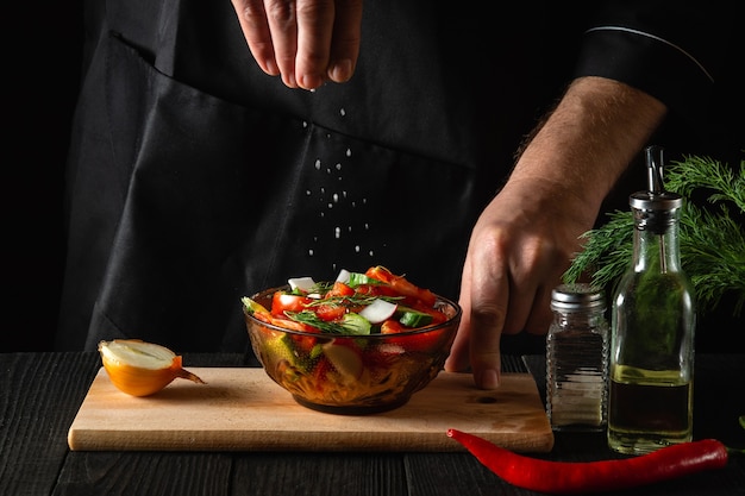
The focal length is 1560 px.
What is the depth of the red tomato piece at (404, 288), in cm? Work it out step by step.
Edge pixels: (369, 268), (434, 303)
True span ≈ 6.0 cm
Apparent span = sqrt((434 - 369)^2 + (303 - 268)^2) = 74 px
Distance = focal length * true span / apparent span = 1560 * 6.0 / 74 = 126.5 cm
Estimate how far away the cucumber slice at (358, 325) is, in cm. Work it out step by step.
Edge pixels: (341, 324), (371, 324)
True span ≈ 2.3 cm
Apparent span = 371 - 341 = 30 px
Distance = focal length * true span / apparent span = 1560 * 2.3 / 30 = 119.6 cm
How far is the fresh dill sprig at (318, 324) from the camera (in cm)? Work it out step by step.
Edge pixels: (285, 312), (345, 315)
True span ≈ 4.5 cm
Apparent span = sqrt((345 - 285)^2 + (315 - 312)^2) = 60 px
Distance = focal length * true span / apparent span = 1560 * 4.5 / 60 = 117.0 cm
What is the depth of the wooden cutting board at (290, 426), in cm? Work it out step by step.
Edge pixels: (79, 407), (543, 407)
True span ≈ 35.3 cm
Apparent span = 543 - 79 = 464 px
Distance = focal length * true span / apparent span = 1560 * 35.3 / 464 = 118.7 cm
